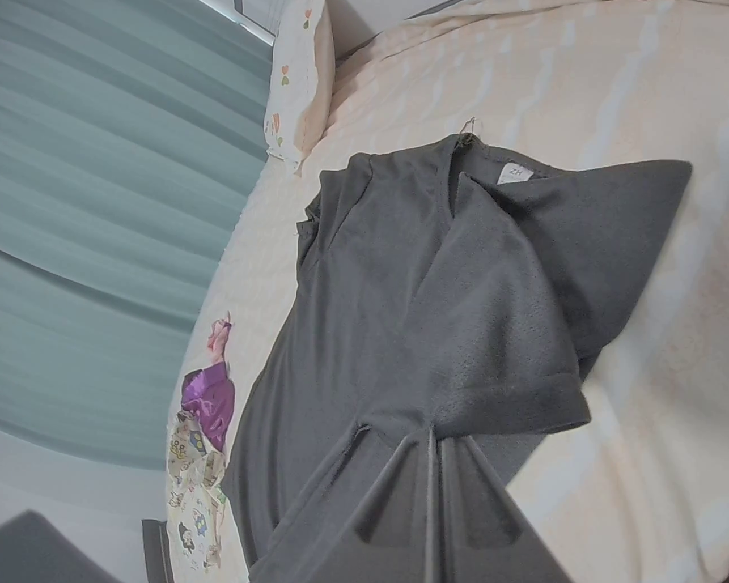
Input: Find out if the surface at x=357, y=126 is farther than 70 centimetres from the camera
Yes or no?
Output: no
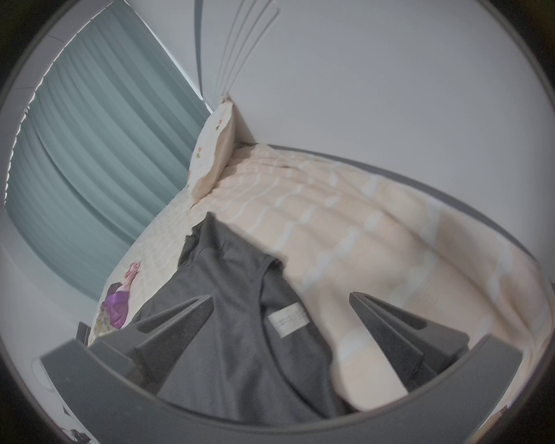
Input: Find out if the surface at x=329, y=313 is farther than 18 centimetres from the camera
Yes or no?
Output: no
